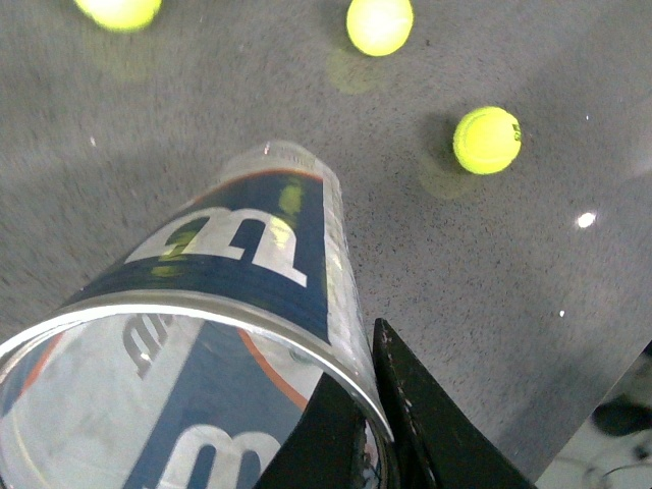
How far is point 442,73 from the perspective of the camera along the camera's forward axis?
46.0 centimetres

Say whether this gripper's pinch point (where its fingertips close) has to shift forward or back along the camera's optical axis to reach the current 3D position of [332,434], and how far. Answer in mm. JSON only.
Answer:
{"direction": "back", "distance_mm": 38}

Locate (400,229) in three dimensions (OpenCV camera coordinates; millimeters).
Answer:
(71, -20, 384)

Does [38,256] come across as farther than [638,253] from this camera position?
No

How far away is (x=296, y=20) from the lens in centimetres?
39.9

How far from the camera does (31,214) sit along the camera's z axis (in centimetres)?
27.5

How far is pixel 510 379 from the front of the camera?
388 millimetres

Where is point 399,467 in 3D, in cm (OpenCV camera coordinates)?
(1.3, 3.8, 7.2)

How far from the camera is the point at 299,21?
0.400m

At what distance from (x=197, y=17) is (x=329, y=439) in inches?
15.71

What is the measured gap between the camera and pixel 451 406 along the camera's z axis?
7.0 centimetres

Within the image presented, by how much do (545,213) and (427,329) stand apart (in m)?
0.224

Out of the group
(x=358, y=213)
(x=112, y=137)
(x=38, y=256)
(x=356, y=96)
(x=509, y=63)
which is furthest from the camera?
(x=509, y=63)

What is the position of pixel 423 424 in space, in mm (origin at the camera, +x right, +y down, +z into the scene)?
(16, 28, 66)

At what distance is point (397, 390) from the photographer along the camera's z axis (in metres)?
0.073

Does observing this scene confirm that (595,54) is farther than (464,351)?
Yes

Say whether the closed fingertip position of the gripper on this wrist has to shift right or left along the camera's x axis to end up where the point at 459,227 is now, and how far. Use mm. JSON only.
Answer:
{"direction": "right", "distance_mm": 128}

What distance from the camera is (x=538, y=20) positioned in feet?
1.843

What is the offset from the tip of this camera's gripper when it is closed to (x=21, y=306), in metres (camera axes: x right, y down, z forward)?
(-0.205, 0.015, 0.159)

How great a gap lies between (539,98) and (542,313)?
11.13 inches

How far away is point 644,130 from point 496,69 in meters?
0.296

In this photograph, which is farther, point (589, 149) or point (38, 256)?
point (589, 149)

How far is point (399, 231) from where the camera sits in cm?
38.3

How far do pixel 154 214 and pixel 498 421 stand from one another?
34.7 centimetres

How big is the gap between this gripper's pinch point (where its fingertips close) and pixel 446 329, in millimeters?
298

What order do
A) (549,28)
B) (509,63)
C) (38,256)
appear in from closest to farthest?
1. (38,256)
2. (509,63)
3. (549,28)

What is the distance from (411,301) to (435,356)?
0.175 ft
